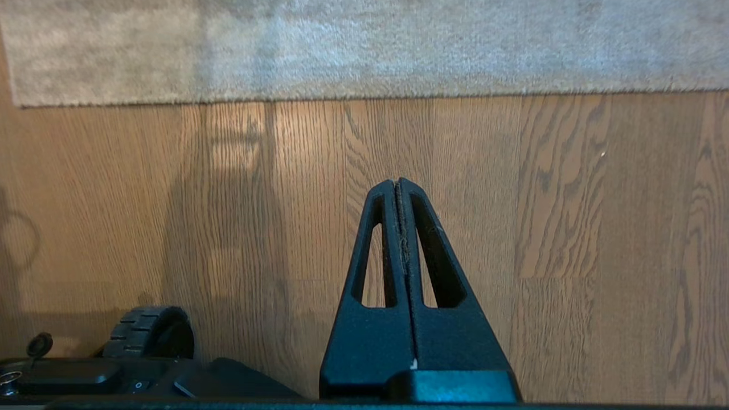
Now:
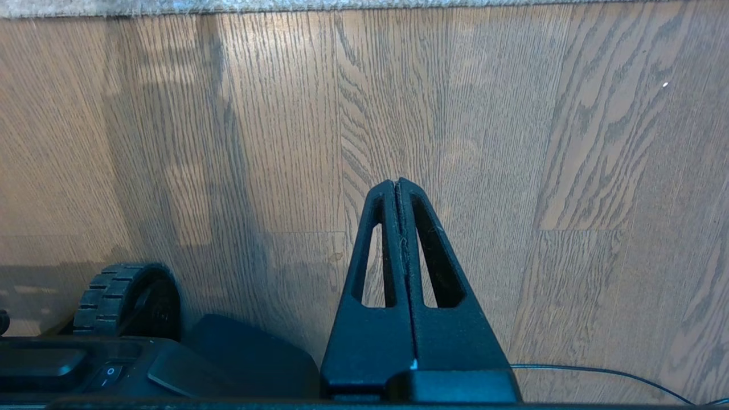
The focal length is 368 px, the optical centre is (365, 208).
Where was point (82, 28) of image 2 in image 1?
[153, 112]
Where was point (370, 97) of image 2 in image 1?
[371, 163]
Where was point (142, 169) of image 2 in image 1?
[178, 222]
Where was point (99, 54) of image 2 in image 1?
[162, 130]
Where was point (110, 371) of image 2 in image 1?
[138, 385]
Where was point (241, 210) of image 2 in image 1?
[258, 259]
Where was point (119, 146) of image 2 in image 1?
[162, 202]
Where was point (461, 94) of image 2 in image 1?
[443, 161]
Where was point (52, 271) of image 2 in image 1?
[79, 318]
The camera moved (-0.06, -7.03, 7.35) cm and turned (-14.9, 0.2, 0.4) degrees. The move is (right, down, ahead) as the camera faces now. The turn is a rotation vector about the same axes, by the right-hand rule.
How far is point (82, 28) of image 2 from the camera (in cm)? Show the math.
In image 1: (153, 112)
Lens distortion: small
With the camera's turn undone = (153, 112) rotated by (14.9, -0.2, -0.4) degrees = (126, 1)
Shift in x = 126 − 82 = 44 px
Pixels from centre = 126 − 365 = -239 px
Depth = (focal length × move right − pixels from centre × move ahead) ÷ shift = (368 × (-0.06) − (-239) × 7.35) ÷ 44 = (-22.08 − (-1756.65)) ÷ 44 = 1734.57 ÷ 44 = 39.4 cm
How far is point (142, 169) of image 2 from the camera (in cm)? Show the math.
In image 1: (178, 222)
Lens distortion: small
With the camera's turn undone = (178, 222) rotated by (14.9, -0.2, -0.4) degrees = (172, 126)
Shift in y = 126 − 169 = -43 px
Pixels from centre = 126 − 208 = -82 px
Depth = (focal length × move down − pixels from centre × move ahead) ÷ shift = (368 × (-7.03) − (-82) × 7.35) ÷ (-43) = (-2587.04 − (-602.7)) ÷ (-43) = -1984.34 ÷ (-43) = 46.1 cm
